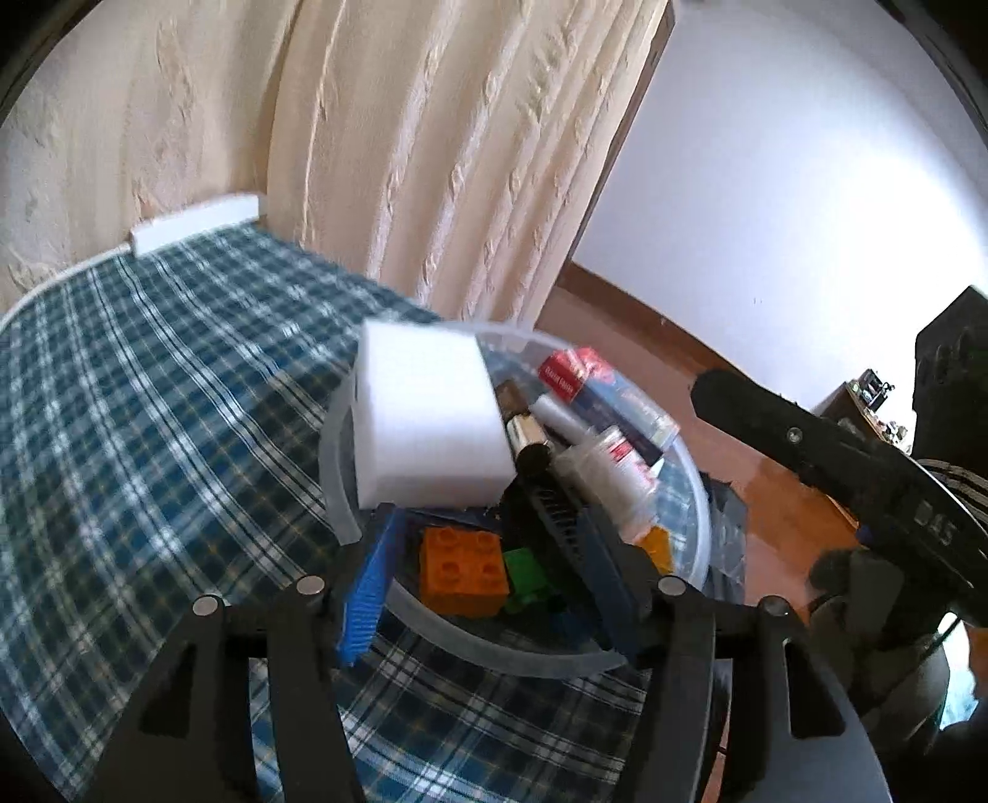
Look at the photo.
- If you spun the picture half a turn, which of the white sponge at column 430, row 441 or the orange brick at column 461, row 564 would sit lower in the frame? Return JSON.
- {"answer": "the white sponge"}
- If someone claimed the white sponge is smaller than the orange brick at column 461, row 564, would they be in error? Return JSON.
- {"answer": "yes"}
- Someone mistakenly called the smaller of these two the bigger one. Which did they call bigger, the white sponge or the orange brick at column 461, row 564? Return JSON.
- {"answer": "the orange brick"}
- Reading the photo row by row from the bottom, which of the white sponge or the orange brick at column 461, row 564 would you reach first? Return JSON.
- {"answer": "the orange brick"}
